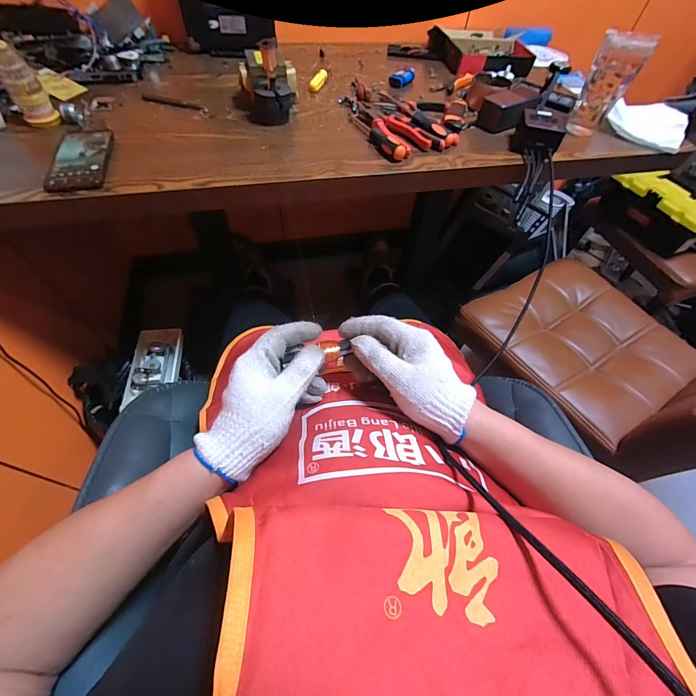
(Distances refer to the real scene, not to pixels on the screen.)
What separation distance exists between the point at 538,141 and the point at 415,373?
1.823 ft

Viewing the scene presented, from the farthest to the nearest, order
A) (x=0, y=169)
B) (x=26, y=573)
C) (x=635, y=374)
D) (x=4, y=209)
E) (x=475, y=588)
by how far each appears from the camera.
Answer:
(x=635, y=374) > (x=4, y=209) > (x=0, y=169) > (x=26, y=573) > (x=475, y=588)

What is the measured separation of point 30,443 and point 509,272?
5.049 ft

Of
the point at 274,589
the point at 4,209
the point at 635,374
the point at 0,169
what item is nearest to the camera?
the point at 274,589

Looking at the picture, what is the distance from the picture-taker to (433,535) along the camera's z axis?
19.9 cm

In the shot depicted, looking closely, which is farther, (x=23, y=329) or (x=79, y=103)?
(x=23, y=329)

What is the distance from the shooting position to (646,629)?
6.79 inches

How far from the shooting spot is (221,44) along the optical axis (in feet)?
2.504

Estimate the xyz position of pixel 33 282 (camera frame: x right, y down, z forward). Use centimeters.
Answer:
(-64.9, -13.5, 68.7)

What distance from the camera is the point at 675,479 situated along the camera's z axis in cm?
113.1

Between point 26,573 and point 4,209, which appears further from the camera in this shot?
point 4,209

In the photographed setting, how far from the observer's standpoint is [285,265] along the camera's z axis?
4.065ft

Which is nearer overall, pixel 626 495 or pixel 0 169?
pixel 626 495

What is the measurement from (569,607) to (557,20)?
1.724 metres

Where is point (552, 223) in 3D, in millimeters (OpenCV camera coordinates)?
(785, -478, 1274)

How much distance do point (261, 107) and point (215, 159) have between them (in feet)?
0.484

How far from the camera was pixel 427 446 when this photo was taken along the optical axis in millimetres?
316

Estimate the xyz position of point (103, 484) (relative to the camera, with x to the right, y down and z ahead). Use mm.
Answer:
(-299, 166, 406)

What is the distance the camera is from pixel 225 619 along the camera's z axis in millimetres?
148

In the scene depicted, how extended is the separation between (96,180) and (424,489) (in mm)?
589

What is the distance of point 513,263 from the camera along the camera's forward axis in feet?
4.309

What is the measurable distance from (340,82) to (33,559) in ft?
2.985

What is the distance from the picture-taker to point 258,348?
0.325 metres
